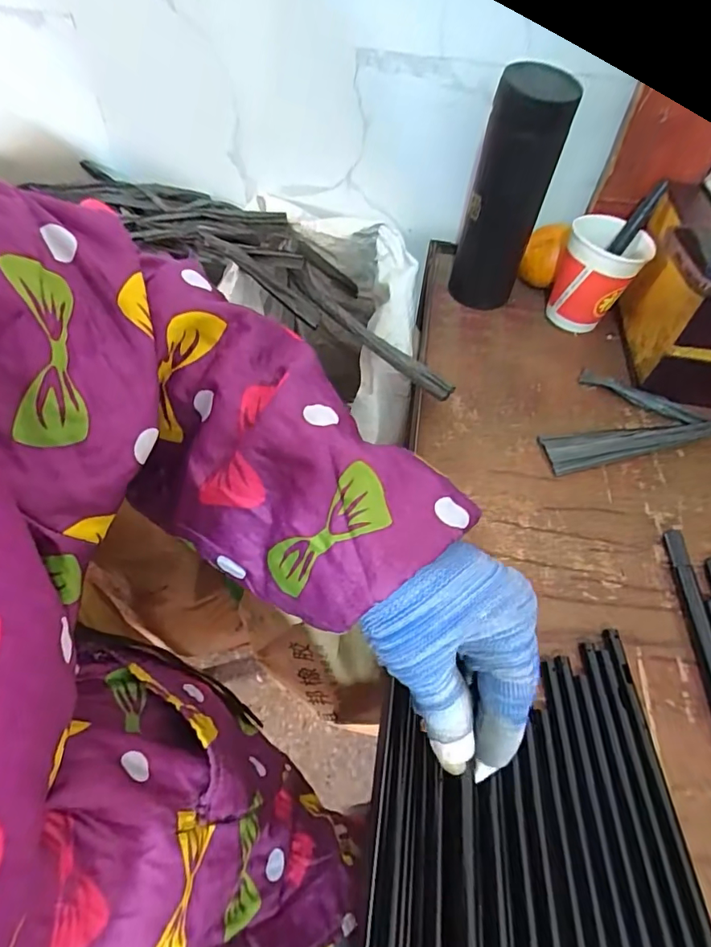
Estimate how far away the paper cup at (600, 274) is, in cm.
48.5
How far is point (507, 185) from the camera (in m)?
0.424
